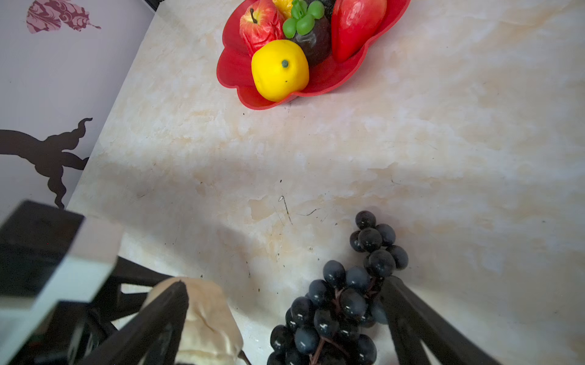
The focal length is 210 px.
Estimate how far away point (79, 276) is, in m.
0.10
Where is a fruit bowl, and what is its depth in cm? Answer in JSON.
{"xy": [232, 58], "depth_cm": 30.8}
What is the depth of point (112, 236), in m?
0.11
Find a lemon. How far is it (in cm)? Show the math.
Position in the image: (279, 61)
Edge pixels: (254, 81), (305, 56)
Size in pixels = √((305 - 254)² + (81 - 56)²) = 57 px
Real size ≈ 6.0 cm
Depth = focal length × real size / size in pixels = 210 × 6.0 / 57 = 22.1 cm
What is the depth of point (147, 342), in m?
0.07
